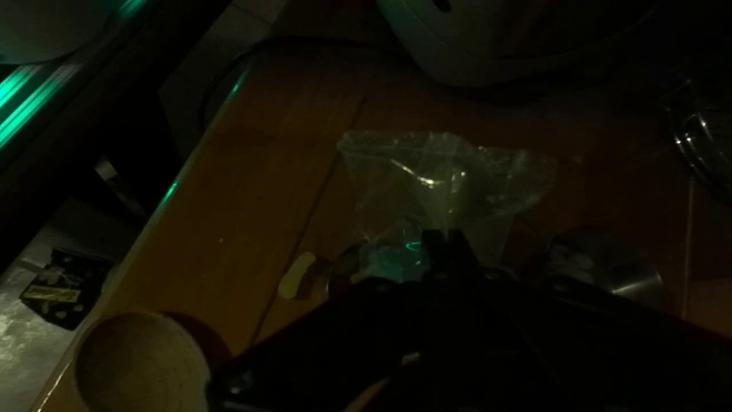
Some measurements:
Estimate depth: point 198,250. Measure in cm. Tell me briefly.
The distance between the lens and point 198,250 is 25.1cm.
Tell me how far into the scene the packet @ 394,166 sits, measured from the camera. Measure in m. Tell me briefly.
The camera is separated from the packet @ 394,166 by 0.183m.
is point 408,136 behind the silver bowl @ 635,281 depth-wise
nope
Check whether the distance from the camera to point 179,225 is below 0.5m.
yep
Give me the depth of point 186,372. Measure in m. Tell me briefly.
The distance between the lens and point 186,372 is 0.221m.
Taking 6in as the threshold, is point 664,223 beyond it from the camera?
yep
